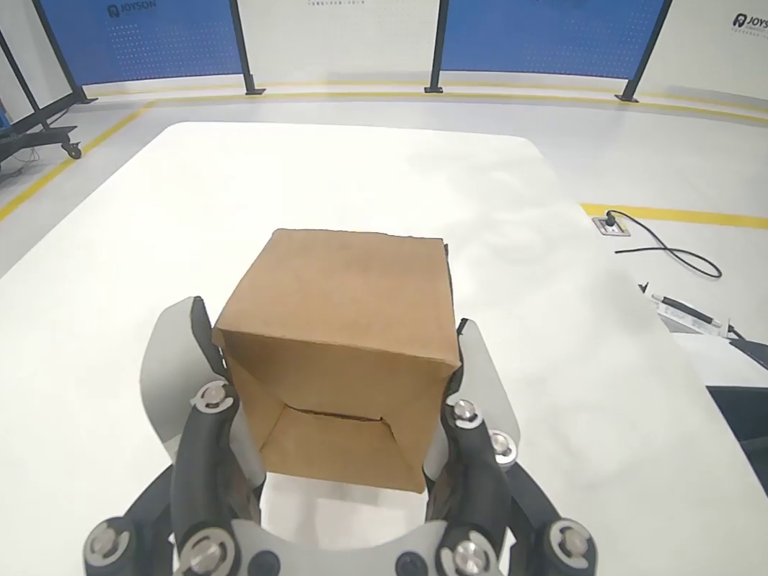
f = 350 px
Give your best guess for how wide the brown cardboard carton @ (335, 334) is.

7.3cm wide.

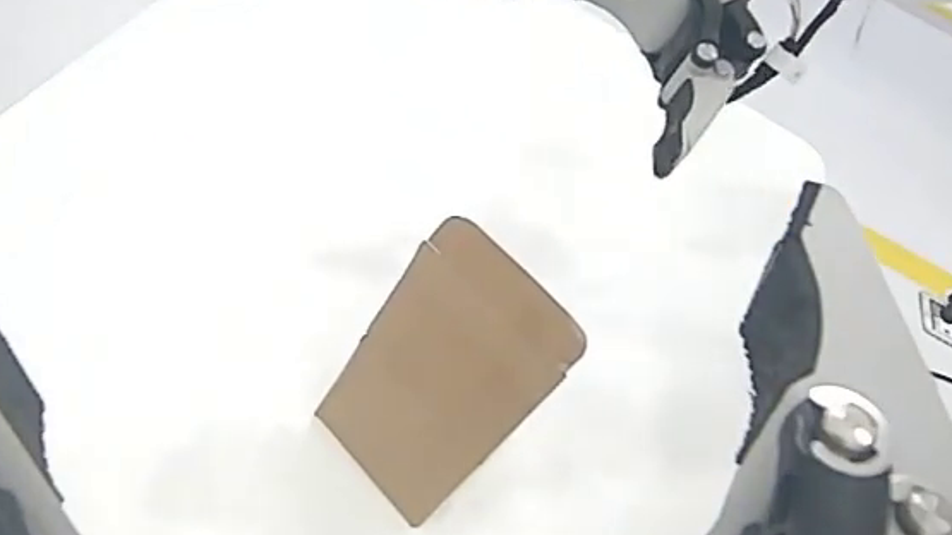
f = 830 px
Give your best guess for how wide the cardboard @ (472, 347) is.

7.9cm wide.

